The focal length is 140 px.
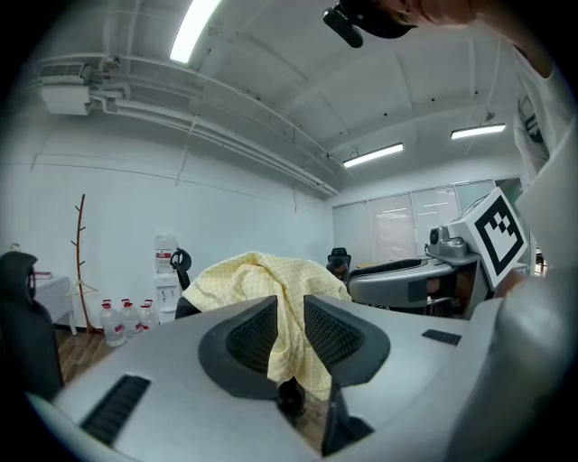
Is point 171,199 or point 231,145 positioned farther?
point 231,145

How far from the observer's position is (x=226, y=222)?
79.67 inches

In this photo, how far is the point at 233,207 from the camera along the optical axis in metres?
2.14

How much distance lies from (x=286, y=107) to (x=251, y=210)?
6.493 feet

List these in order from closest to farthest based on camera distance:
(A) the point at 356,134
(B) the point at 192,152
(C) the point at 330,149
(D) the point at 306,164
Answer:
(B) the point at 192,152 < (A) the point at 356,134 < (C) the point at 330,149 < (D) the point at 306,164

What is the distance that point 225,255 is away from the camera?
6.395 ft

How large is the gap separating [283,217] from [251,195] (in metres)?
0.83

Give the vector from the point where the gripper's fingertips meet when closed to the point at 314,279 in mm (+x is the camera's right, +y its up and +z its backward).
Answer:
(25, -12, -59)

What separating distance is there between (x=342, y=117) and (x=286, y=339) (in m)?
3.35

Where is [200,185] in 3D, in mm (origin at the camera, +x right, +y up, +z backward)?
(-1338, 654, -1770)

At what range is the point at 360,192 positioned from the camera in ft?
10.96

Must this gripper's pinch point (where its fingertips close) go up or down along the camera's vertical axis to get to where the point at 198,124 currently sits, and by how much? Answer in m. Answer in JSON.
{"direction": "up", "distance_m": 1.374}

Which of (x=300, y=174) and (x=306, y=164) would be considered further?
(x=306, y=164)

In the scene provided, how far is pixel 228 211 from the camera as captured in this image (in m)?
2.06

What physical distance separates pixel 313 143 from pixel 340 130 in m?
0.72

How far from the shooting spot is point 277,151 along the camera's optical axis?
2735 millimetres

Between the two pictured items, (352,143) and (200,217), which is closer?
(200,217)

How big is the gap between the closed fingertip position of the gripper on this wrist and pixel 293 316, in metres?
0.04

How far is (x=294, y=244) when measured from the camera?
304.0 cm

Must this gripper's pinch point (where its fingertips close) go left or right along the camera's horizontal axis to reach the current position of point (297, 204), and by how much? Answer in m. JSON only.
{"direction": "right", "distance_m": 0.187}

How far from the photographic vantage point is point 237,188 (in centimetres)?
221.1

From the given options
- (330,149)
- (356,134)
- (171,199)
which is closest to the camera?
(171,199)

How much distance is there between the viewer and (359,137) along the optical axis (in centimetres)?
237.1

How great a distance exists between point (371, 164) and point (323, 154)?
52.59 inches

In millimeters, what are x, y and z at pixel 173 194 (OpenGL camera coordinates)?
(-1577, 473, -1496)

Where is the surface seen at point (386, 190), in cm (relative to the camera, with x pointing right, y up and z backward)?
(237.9, 94.5, -288.3)

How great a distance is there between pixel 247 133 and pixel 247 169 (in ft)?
2.46
